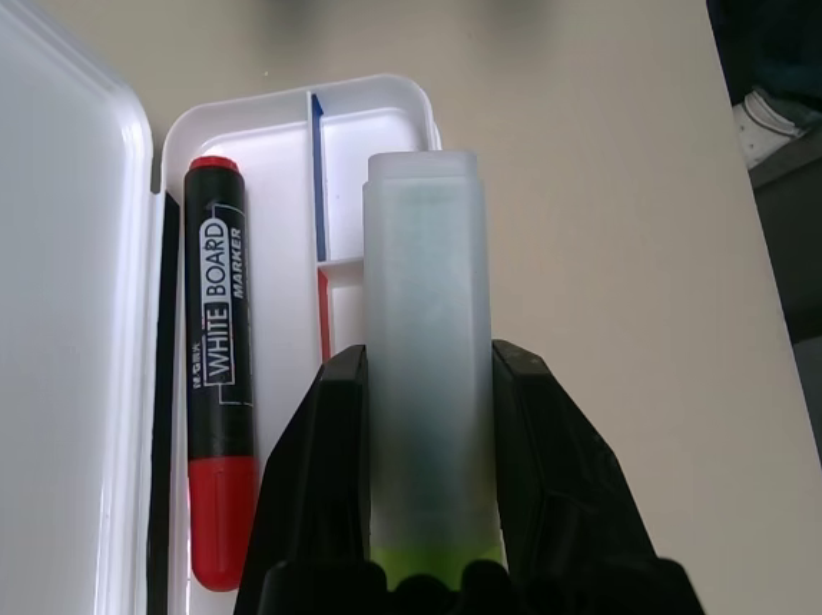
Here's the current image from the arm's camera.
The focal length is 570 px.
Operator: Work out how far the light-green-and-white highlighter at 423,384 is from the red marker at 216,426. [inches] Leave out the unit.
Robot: 2.7
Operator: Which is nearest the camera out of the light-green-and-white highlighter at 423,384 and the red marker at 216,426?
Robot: light-green-and-white highlighter
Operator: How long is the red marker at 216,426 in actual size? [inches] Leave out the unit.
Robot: 4.9
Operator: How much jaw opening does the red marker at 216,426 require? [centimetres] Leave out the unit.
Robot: 1.7
